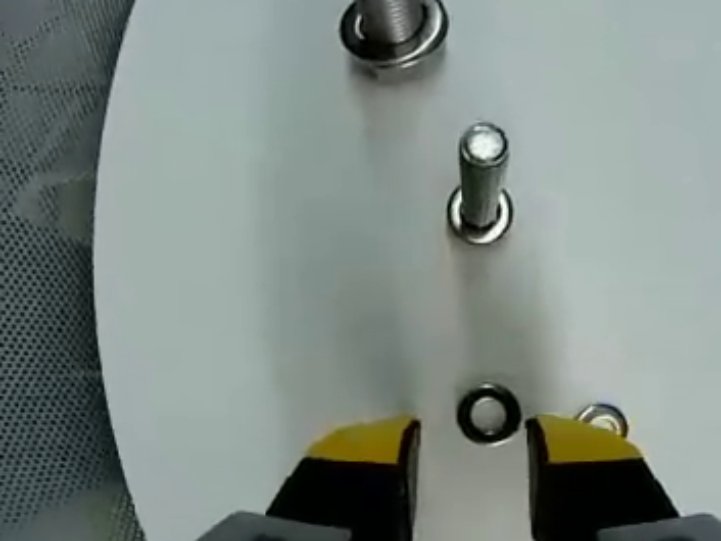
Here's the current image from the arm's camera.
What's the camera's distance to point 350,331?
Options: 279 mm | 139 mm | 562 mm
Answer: 139 mm
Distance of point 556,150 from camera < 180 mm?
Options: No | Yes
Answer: Yes
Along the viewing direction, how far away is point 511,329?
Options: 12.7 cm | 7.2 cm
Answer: 12.7 cm
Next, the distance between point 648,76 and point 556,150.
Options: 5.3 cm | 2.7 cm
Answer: 5.3 cm
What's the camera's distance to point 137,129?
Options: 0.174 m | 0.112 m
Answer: 0.174 m
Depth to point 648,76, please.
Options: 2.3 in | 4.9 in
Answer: 4.9 in
